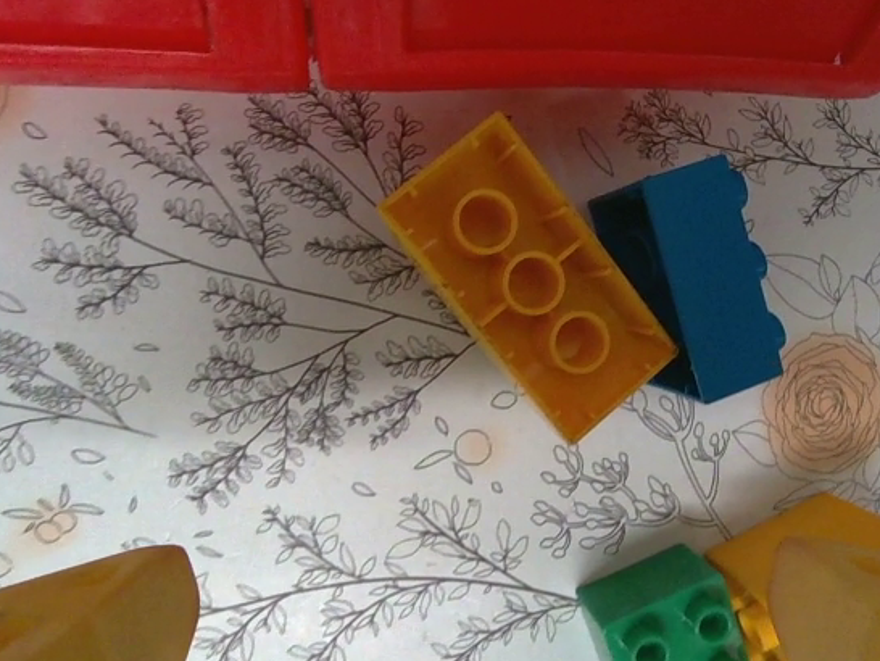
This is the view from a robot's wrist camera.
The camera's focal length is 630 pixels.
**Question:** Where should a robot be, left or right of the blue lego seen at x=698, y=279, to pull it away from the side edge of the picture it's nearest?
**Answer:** Left

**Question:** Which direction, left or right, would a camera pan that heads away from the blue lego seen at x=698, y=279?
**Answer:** Left

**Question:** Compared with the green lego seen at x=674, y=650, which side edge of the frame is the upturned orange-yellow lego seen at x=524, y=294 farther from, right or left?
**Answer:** Right

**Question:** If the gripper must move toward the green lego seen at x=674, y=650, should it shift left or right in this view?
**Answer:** Right

